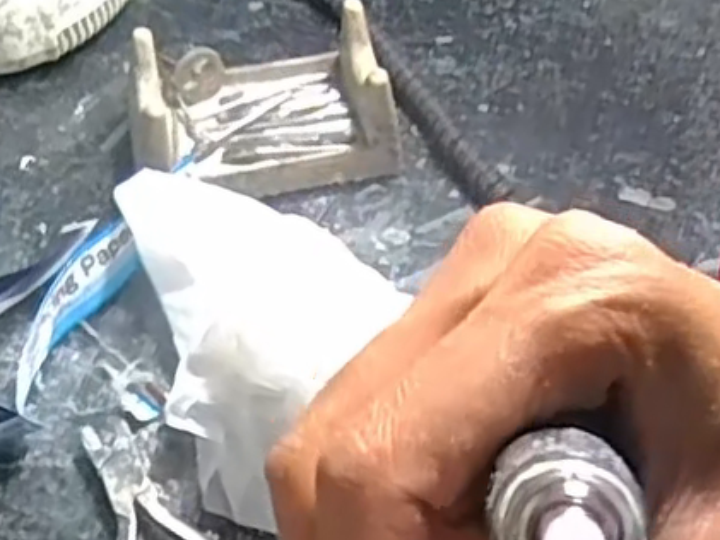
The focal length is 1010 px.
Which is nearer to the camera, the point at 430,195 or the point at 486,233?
the point at 486,233

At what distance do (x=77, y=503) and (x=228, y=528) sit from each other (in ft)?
0.152

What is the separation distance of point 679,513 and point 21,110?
33.5 cm

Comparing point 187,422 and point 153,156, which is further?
point 153,156

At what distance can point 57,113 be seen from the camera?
15.95 inches

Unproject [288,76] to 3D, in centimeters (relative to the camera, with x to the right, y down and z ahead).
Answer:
(-2.9, -7.9, 40.8)

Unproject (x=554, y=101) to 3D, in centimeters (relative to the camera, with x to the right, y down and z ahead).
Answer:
(8.0, -6.9, 41.8)

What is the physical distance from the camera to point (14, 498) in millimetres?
304

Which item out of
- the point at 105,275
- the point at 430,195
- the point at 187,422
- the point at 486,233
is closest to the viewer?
the point at 486,233

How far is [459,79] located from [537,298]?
0.992 ft

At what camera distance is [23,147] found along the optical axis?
1.293 feet

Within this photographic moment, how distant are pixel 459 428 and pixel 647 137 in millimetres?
302

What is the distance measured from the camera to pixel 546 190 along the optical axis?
1.266ft

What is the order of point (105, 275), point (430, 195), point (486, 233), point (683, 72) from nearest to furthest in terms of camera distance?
point (486, 233) → point (105, 275) → point (430, 195) → point (683, 72)

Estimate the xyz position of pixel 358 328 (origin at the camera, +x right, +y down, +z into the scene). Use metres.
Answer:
(-0.001, 0.019, 0.321)

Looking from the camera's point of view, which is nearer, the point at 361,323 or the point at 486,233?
the point at 486,233

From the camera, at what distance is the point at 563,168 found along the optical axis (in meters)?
0.394

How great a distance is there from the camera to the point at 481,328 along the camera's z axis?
0.138 meters

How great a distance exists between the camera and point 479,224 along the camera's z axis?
15.8cm

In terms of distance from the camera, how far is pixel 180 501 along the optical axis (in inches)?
11.97

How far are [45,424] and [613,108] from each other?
0.253m

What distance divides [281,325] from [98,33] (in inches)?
7.34

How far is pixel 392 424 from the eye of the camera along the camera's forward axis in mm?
133
